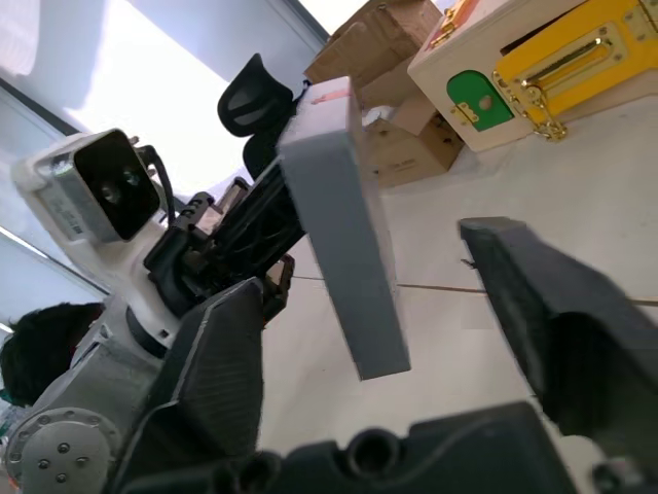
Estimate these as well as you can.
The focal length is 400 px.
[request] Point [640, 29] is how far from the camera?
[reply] 28.2 centimeters
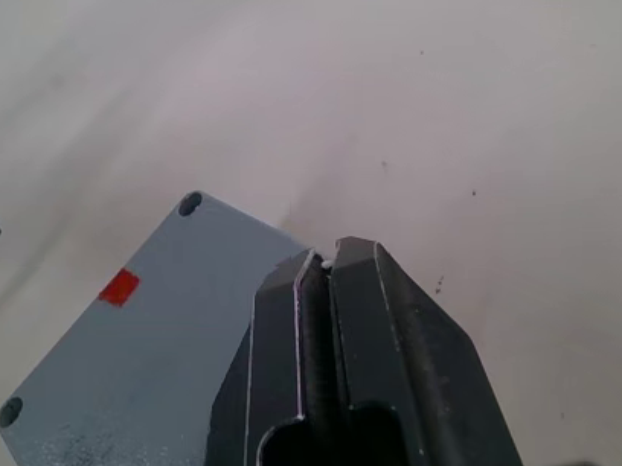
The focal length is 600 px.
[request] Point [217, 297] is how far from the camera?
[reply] 12.7 centimeters
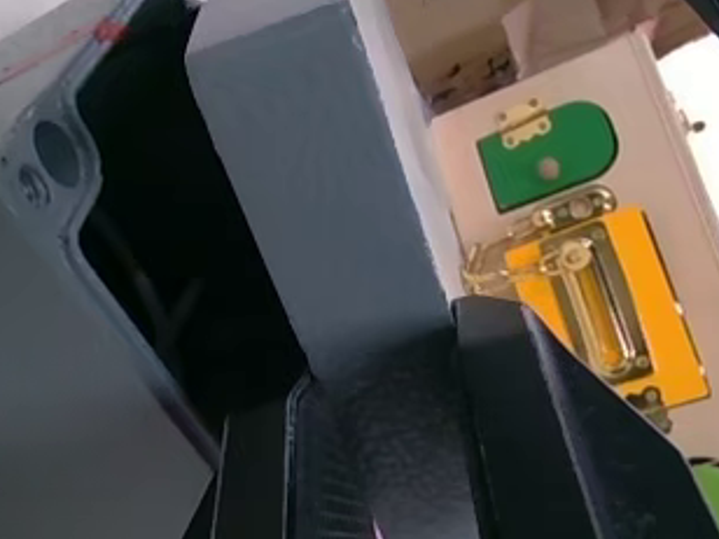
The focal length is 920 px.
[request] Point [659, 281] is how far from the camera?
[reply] 48.7 centimeters
